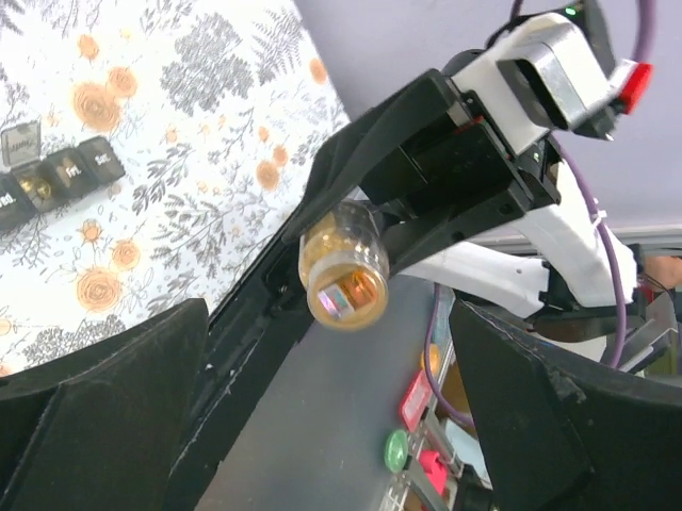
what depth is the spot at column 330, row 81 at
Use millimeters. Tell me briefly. The camera is separated from the spot at column 330, row 81 by 682 millimeters.
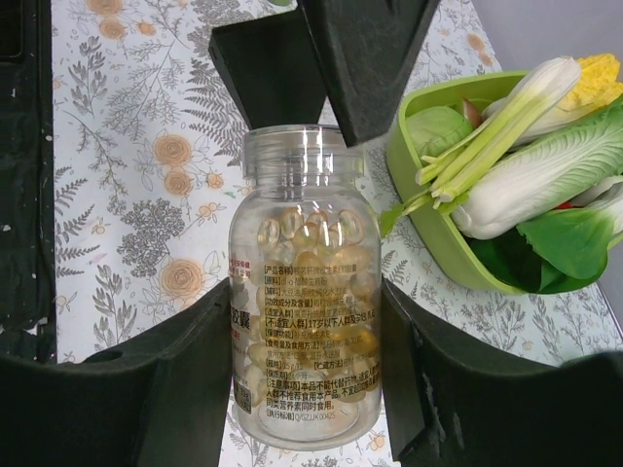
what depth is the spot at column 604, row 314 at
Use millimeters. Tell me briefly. The camera is separated from the spot at column 604, row 314 by 559 millimeters.
